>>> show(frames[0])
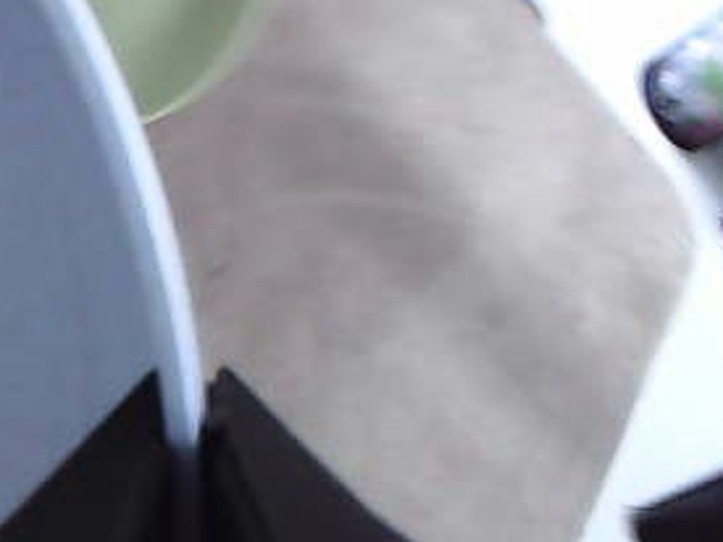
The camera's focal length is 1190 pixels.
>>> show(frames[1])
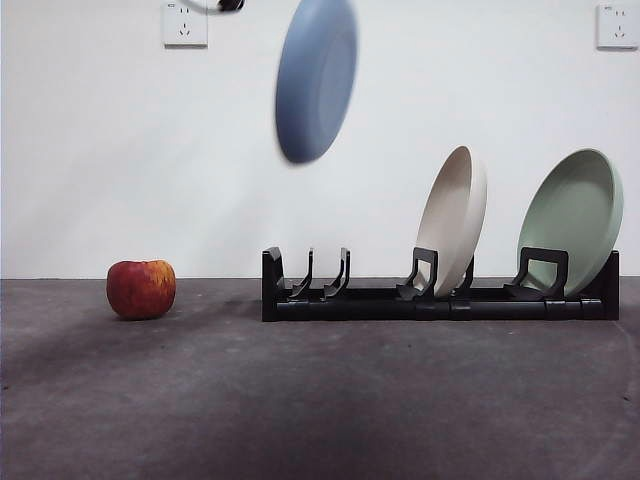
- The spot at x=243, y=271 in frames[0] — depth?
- The camera is 23.4 inches from the spot at x=243, y=271 in frames[0].
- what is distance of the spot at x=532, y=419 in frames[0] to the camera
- I'd say 27.2 inches.
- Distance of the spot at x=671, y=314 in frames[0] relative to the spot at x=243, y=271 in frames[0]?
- I get 13.3 inches.
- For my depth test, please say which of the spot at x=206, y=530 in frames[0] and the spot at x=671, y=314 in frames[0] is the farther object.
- My answer is the spot at x=671, y=314 in frames[0].
